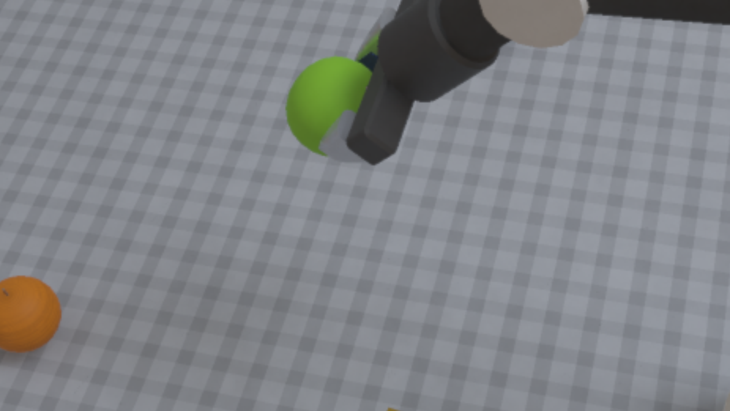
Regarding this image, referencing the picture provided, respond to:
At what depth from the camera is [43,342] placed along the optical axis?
1044 mm

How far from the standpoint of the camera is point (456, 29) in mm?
672

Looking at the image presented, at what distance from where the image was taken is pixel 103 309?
1086 millimetres

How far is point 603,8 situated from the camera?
617 mm

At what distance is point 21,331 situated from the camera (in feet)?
3.352
